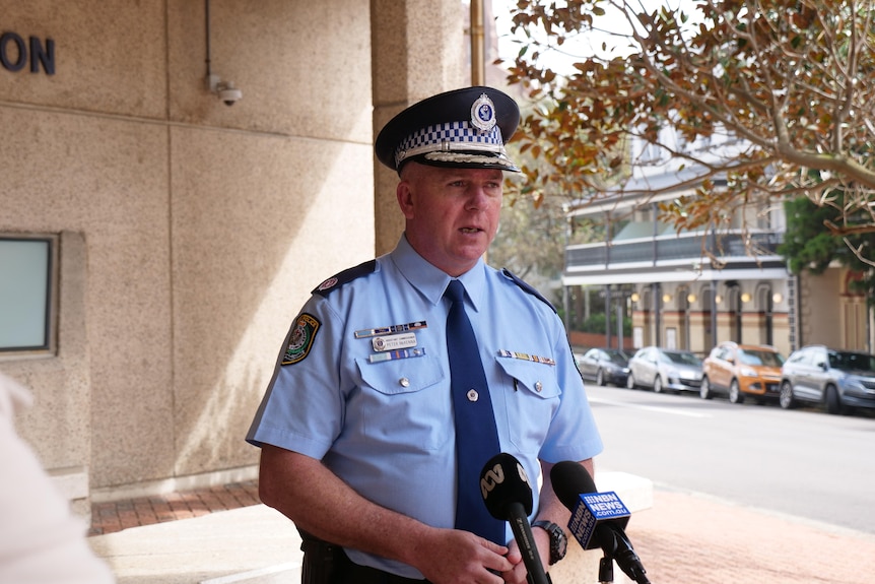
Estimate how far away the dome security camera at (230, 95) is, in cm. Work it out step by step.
Edges: (217, 93), (242, 93)
True size ≈ 21.6 cm
Size in the image = 242 - 217 = 25 px
Focal length ≈ 970 px
Distance = focal length × true size / size in the image = 970 × 21.6 / 25 = 838.1 cm
